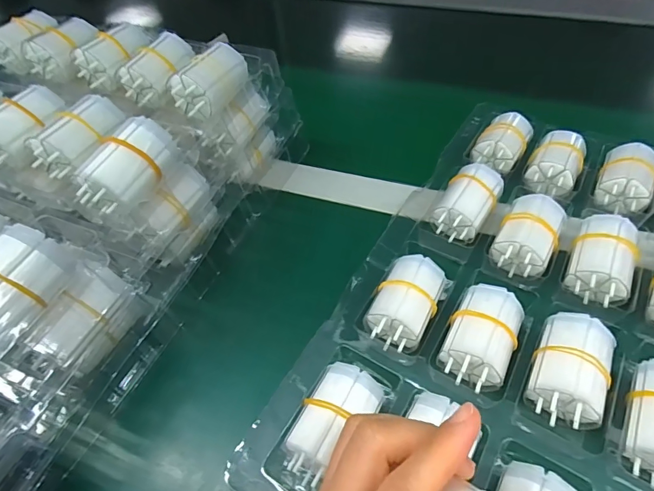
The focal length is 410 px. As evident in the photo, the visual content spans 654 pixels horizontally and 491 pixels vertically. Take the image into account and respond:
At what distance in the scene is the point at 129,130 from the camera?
0.26 metres

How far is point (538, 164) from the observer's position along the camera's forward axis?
34.3 cm

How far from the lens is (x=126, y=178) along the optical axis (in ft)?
0.82

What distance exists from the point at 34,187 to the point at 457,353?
313mm

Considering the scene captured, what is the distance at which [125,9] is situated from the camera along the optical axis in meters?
2.22

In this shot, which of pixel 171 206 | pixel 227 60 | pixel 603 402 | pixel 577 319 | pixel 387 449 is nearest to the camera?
pixel 387 449

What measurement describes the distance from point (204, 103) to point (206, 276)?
129 millimetres

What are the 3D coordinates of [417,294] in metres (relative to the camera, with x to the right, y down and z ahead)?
(0.058, 0.032, 0.265)

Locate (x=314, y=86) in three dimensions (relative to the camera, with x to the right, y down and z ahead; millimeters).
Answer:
(-46, -571, 1482)

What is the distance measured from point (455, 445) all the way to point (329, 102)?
5.084 ft

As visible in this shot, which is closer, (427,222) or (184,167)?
(184,167)

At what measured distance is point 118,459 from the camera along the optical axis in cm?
26.1

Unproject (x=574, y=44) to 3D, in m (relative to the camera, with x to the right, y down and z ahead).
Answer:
(0.999, -0.813, 1.660)

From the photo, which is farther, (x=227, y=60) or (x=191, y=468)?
(x=227, y=60)

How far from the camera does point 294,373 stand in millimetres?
250

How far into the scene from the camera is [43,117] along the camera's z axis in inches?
11.53

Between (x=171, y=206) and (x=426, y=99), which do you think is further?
(x=426, y=99)

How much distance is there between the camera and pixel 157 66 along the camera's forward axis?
1.037 feet

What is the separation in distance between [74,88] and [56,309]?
0.23 meters

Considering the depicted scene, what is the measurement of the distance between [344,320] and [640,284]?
198 mm

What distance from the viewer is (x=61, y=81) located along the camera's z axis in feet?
1.16

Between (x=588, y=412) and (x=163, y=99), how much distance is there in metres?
0.35

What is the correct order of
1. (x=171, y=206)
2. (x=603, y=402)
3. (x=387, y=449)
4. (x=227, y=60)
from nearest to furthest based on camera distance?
(x=387, y=449) < (x=603, y=402) < (x=171, y=206) < (x=227, y=60)
